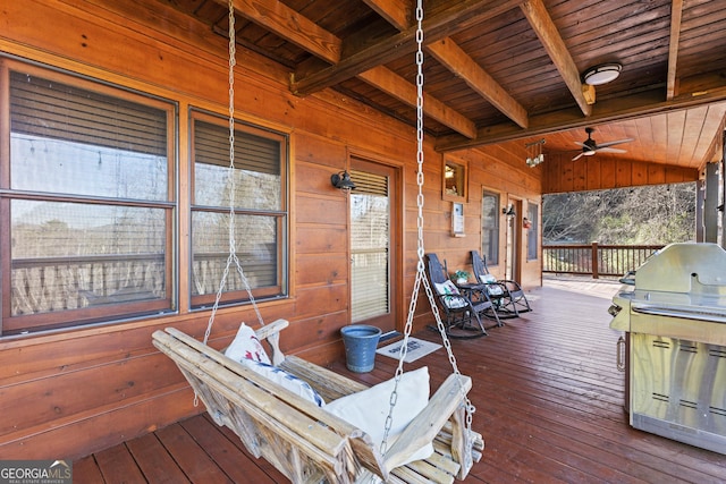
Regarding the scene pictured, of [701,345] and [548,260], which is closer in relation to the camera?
[701,345]

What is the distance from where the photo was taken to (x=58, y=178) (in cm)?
176

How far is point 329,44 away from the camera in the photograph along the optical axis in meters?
2.32

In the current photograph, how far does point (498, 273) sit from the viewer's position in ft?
20.4

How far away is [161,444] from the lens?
1928 mm

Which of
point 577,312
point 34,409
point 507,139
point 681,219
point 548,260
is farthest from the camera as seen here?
point 681,219

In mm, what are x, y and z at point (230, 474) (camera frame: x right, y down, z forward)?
(-688, 1211, 1709)

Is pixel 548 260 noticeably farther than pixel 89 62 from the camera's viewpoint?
Yes

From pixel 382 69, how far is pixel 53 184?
7.93ft

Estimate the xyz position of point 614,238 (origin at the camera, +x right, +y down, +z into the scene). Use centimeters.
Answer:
(1061, -14, 1385)

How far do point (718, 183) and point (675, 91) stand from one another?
3628 millimetres

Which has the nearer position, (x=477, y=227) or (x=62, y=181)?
(x=62, y=181)

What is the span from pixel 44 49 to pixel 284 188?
1537 mm

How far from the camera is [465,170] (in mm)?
5148

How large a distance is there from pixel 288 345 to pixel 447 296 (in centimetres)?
218

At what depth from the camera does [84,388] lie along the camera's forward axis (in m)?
1.82

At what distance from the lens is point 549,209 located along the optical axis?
1523cm

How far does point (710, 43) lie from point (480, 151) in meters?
3.15

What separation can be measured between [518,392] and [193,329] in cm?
247

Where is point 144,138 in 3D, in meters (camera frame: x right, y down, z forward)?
(-1.36, -0.64, 2.05)

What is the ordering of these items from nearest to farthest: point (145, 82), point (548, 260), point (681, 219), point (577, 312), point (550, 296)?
point (145, 82) → point (577, 312) → point (550, 296) → point (548, 260) → point (681, 219)

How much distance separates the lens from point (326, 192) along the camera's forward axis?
307 cm

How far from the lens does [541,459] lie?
5.89ft
